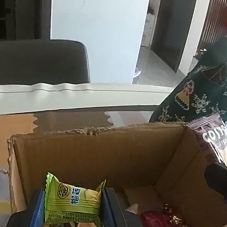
Q1. Does the Costa packet at (213, 140) lie farther from the camera than the green snack packet at (72, 199)?
a: Yes b: No
A1. a: Yes

Q2. The spot at (28, 4) closer than 870 mm to the lens?
a: Yes b: No
A2. b: No

Q3. The spot at (54, 114) and the spot at (39, 146): which of them is farther from the lens?
a: the spot at (54, 114) b: the spot at (39, 146)
A3. a: the spot at (54, 114)

Q4. I need to know which is nearer the camera, the spot at (23, 35) or the spot at (149, 156).
a: the spot at (149, 156) b: the spot at (23, 35)
A4. a: the spot at (149, 156)

Q5. The open cardboard box at (96, 147) or the spot at (152, 184), which one's closer?
a: the open cardboard box at (96, 147) b: the spot at (152, 184)
A5. a: the open cardboard box at (96, 147)

Q6. The spot at (82, 171) closer than 510 mm to the lens?
a: No b: Yes
A6. b: Yes

Q7. Length of the straight line joining the open cardboard box at (96, 147) and the spot at (39, 146)?
a: 66 mm b: 45 mm
A7. a: 66 mm

